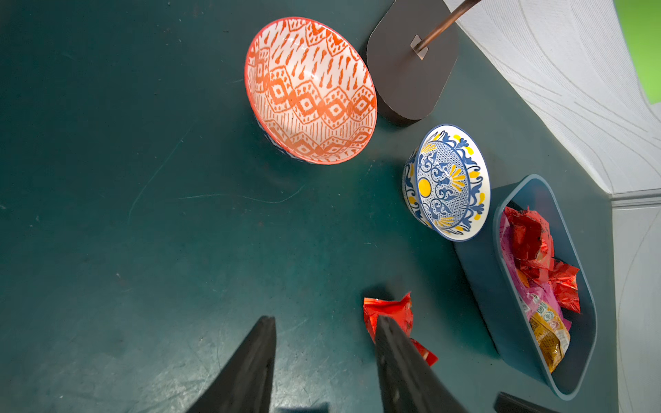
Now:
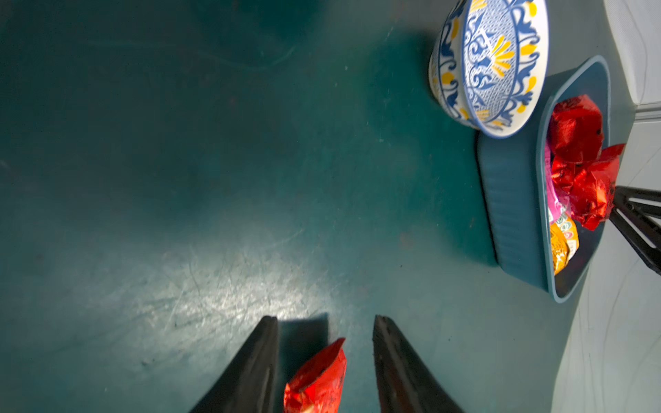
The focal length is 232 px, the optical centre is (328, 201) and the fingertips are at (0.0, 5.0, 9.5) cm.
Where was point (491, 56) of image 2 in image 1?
[449, 177]
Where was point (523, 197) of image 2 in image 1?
[498, 288]
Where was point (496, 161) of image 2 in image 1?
[469, 256]
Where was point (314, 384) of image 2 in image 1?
out of view
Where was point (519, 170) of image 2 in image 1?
[488, 264]
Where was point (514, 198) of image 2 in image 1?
[491, 289]
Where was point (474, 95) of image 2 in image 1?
[441, 205]
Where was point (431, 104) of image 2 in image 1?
[408, 213]
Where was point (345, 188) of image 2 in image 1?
[341, 282]
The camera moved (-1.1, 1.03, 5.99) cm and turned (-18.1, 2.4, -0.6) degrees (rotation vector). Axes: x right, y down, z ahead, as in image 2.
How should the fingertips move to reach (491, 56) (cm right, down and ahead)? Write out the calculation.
Same point in image 1: (449, 177)
Lens distortion: small, but non-square pixels can throw off triangulation
Depth: about 20.6 cm
Right of the camera: about 14.6 cm
Down from the camera: about -12.1 cm
Offset = (right, down, depth) - fingertips = (14.6, -12.1, 20.6) - (0.0, 5.0, 9.5) = (14.6, -17.1, 11.1) cm
If I closed now, would that point be between the fingertips? no
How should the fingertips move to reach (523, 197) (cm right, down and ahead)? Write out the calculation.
Same point in image 1: (498, 288)
Lens distortion: small
With the camera's turn undone = (498, 288) rotated by (18.1, -2.4, 0.6) degrees = (473, 211)
Disparity in x = 473 - 523 = -50 px
Pixels from centre = 473 - 328 = 145 px
Depth = (focal length * move right - pixels from centre * move ahead) / disparity = (232 * (-1.1) - 145 * 5.99) / (-50) = (-255.2 - 868.55) / (-50) = -1123.75 / (-50) = 22.5 cm
Right of the camera = (x - centre x) * depth / focal length = (523 - 328) * 22.5 / 232 = 18.9 cm
Down from the camera = (y - centre y) * depth / focal length = (197 - 201) * 22.5 / 232 = -0.4 cm
Offset = (right, down, depth) - fingertips = (18.9, -0.4, 22.5) - (0.0, 5.0, 9.5) = (18.9, -5.4, 13.0) cm
If I closed now, would that point be between the fingertips? no
